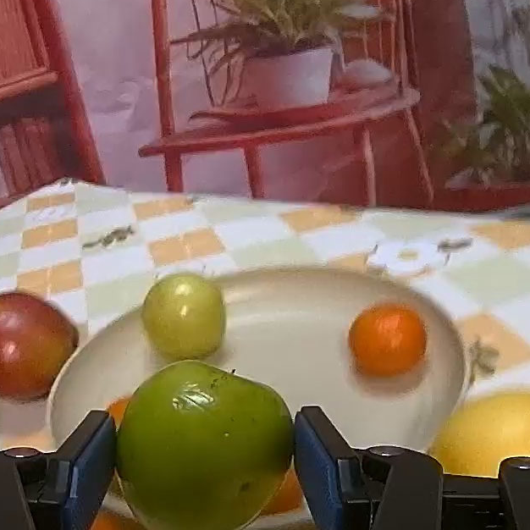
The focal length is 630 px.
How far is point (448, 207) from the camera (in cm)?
107.6
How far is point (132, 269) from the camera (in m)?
0.484
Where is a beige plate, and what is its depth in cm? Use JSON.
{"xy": [292, 319], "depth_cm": 35.8}
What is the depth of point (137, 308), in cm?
36.5
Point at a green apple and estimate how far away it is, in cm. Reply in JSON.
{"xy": [202, 438], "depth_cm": 13.2}
